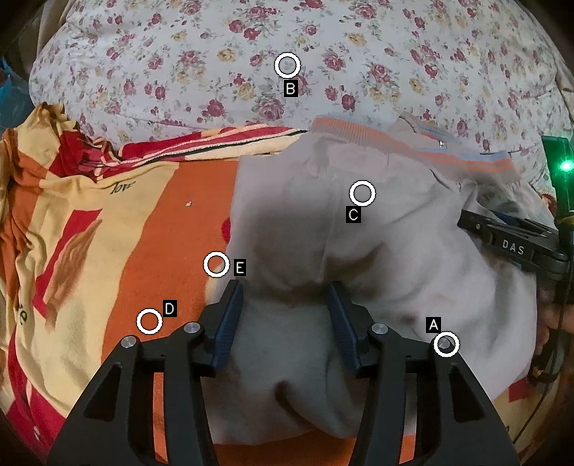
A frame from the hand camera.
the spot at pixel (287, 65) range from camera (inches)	8.6
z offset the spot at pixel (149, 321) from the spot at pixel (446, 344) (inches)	2.5
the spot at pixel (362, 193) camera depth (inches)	5.9
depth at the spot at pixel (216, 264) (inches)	6.1
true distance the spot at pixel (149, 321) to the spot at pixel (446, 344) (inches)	6.7
